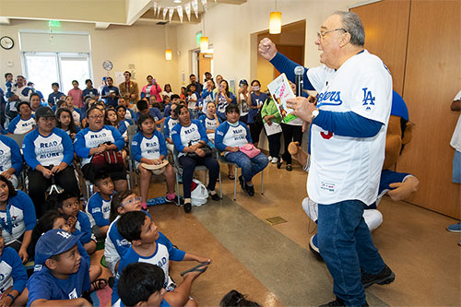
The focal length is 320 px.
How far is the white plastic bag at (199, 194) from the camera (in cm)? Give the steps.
Edge pixels: (197, 179), (196, 206)
True size ≈ 32.9 cm
Apparent size = sqrt((197 - 196)^2 + (206 - 179)^2) = 27 px
Distance = focal length * true size / apparent size = 320 * 32.9 / 27 = 389.9 cm
